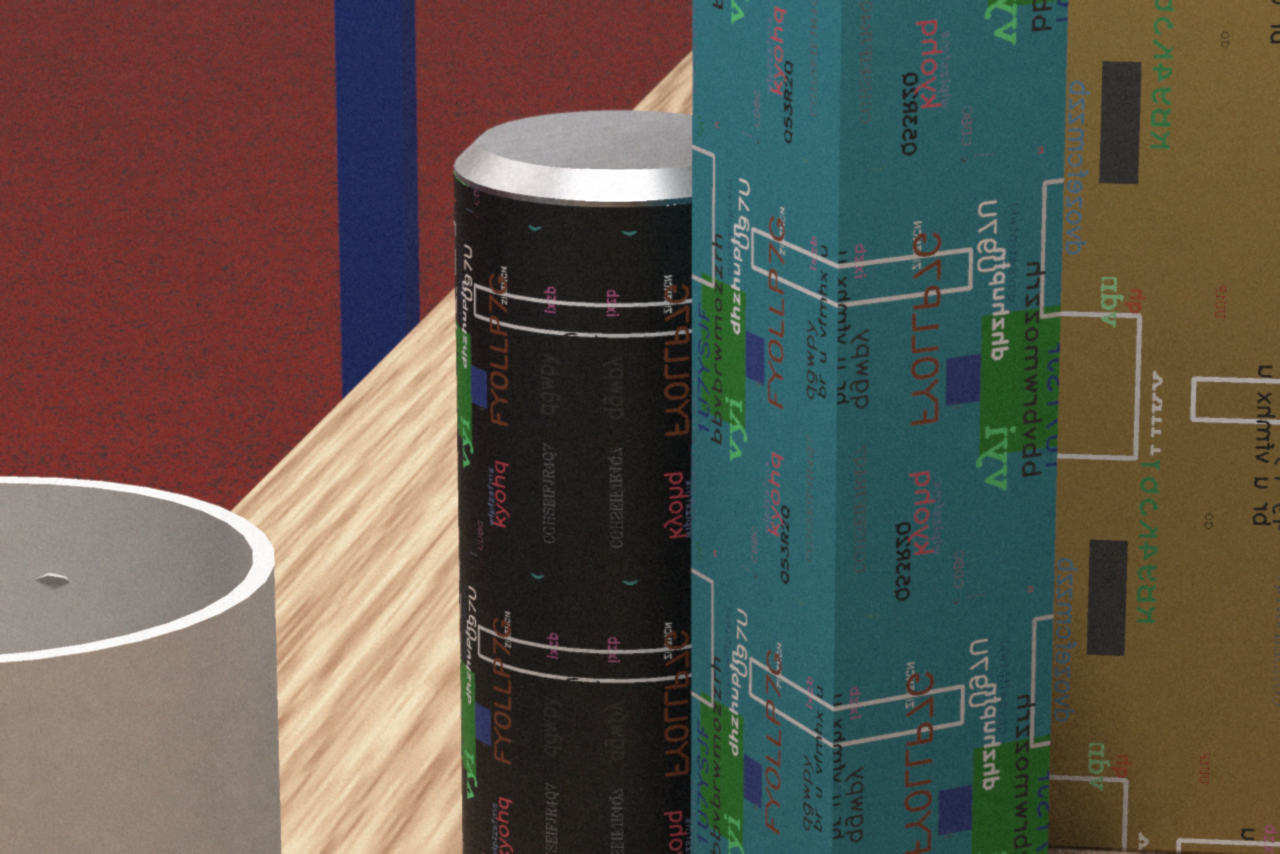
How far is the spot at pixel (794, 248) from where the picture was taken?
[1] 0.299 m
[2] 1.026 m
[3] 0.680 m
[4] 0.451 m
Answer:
3
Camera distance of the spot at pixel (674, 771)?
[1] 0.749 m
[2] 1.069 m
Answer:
1
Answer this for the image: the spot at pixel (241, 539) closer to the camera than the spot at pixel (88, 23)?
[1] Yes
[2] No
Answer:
1
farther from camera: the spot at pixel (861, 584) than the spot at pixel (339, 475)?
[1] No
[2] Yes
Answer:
1
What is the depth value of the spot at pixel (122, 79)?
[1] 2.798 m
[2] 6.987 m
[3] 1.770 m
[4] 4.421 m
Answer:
4
